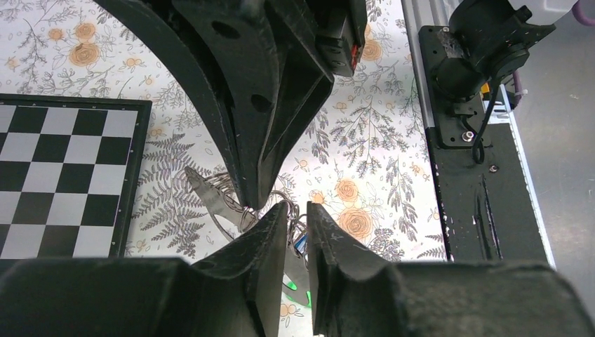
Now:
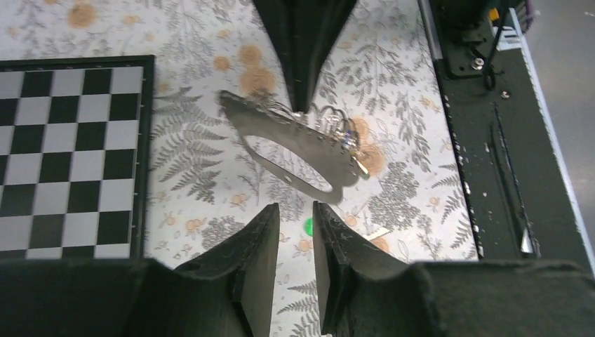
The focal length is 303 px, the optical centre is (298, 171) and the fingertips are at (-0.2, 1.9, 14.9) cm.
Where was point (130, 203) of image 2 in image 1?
[108, 250]
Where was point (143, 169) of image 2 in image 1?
[125, 217]
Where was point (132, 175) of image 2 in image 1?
[113, 223]
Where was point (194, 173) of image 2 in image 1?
[178, 223]
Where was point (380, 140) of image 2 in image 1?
[369, 204]
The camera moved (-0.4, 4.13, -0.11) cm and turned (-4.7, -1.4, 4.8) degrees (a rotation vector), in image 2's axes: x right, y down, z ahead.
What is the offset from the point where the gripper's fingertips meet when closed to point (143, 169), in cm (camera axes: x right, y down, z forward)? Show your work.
Same point in image 1: (125, 217)
Lens distortion: small
Corrected for the turn = (125, 217) rotated by (4.7, 1.4, -4.8) degrees = (140, 205)
Disparity in y = 205 - 169 = 36 px
Pixels from centre = 205 - 171 = 34 px
Depth = (focal length * move down - pixels from centre * move ahead) / disparity = (303 * 4.13 - 34 * (-0.11)) / 36 = (1251.39 - (-3.74)) / 36 = 1255.13 / 36 = 34.9 cm
Right of the camera ~ -18.1 cm
Down from the camera ~ -0.3 cm
Offset = (right, down, depth) - fingertips = (-18.1, -0.3, 34.9) - (-0.2, 1.9, 14.9) = (-17.9, -2.2, 20.0) cm
Between the fingers? no
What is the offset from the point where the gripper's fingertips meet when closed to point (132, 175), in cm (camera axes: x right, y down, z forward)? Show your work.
Same point in image 1: (113, 223)
Lens distortion: small
Corrected for the turn = (113, 223) rotated by (4.7, 1.4, -4.8) degrees = (129, 212)
Disparity in y = 212 - 175 = 37 px
Pixels from centre = 212 - 171 = 41 px
Depth = (focal length * move down - pixels from centre * move ahead) / disparity = (303 * 4.13 - 41 * (-0.11)) / 37 = (1251.39 - (-4.51)) / 37 = 1255.9 / 37 = 33.9 cm
Right of the camera ~ -18.8 cm
Down from the camera ~ 0.4 cm
Offset = (right, down, depth) - fingertips = (-18.8, 0.4, 33.9) - (-0.2, 1.9, 14.9) = (-18.6, -1.5, 19.0) cm
Between the fingers? no
